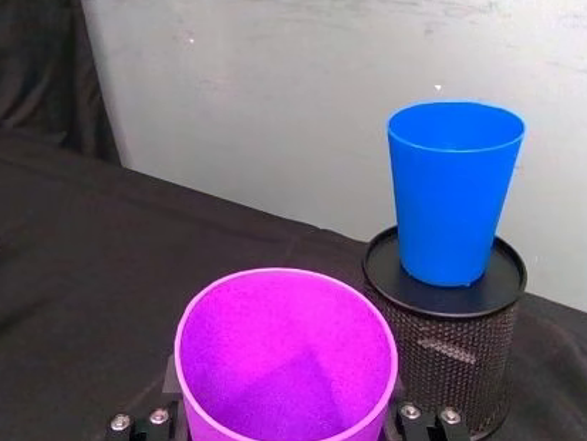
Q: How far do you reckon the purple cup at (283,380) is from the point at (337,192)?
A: They're about 721 millimeters apart.
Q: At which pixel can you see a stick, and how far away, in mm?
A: I don't see any stick in this image.
